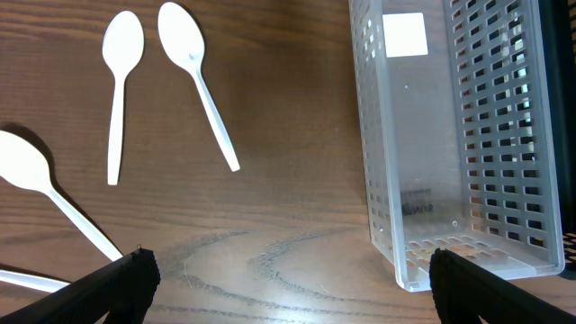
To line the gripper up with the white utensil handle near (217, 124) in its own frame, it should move 0.072 metres to the left and 0.021 metres down.
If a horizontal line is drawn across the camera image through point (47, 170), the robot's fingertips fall below it.
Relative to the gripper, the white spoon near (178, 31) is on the left.
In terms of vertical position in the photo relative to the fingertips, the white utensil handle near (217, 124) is further up.
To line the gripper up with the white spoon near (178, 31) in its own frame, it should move 0.110 metres to the left and 0.063 metres up.
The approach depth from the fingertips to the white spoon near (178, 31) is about 0.241 metres.
